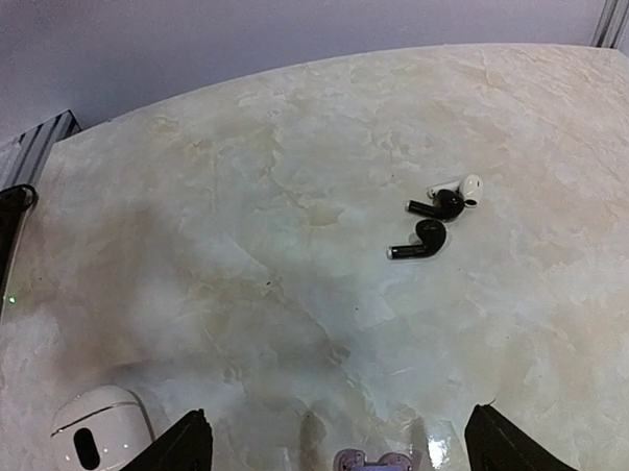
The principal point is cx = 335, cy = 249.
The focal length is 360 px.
Q: from the fingertips to the earbud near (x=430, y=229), what's the x, y, z offset in cm? axes are x right, y down, z forward.
A: (4.7, -6.2, 8.3)
